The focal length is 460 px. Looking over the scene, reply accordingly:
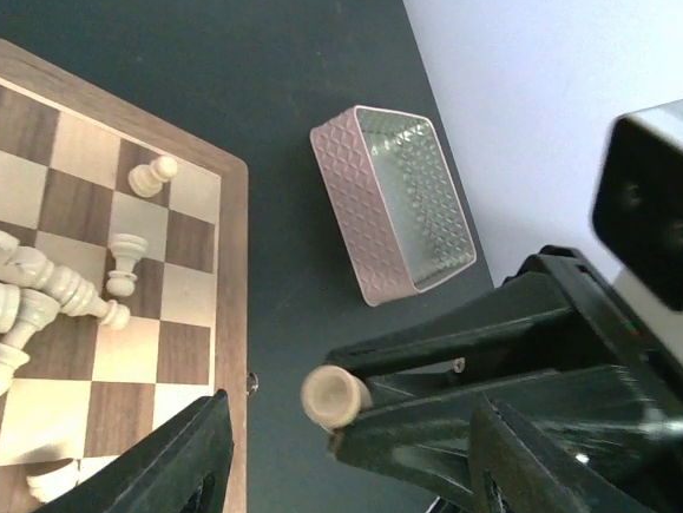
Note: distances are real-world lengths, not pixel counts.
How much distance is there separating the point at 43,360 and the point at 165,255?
0.250ft

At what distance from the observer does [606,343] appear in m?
0.13

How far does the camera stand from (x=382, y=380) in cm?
14.5

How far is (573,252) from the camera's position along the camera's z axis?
0.17 metres

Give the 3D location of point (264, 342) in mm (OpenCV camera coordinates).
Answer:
(-51, 58, 310)

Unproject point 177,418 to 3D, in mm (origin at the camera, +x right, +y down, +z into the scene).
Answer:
(-28, 27, 78)

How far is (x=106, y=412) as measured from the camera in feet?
0.65

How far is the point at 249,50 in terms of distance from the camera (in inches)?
15.09

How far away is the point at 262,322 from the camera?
313 millimetres

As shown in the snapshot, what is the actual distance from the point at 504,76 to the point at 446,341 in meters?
0.67

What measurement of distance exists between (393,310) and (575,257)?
28.6 cm

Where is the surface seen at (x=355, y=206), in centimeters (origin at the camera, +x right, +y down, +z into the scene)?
(1.2, -4.3, 40.1)

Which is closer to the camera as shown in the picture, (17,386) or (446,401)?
(446,401)

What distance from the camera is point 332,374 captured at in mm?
108

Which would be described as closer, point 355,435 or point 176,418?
point 176,418

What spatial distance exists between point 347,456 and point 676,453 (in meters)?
0.09

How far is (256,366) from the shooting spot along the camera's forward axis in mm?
299

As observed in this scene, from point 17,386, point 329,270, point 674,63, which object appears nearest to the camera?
point 17,386

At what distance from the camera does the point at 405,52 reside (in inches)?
26.27

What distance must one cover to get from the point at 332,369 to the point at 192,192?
0.19 metres

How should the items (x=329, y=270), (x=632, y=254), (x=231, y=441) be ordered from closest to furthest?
(x=231, y=441) → (x=632, y=254) → (x=329, y=270)

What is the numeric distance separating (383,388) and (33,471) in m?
0.14

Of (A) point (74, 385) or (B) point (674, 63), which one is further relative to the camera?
(B) point (674, 63)
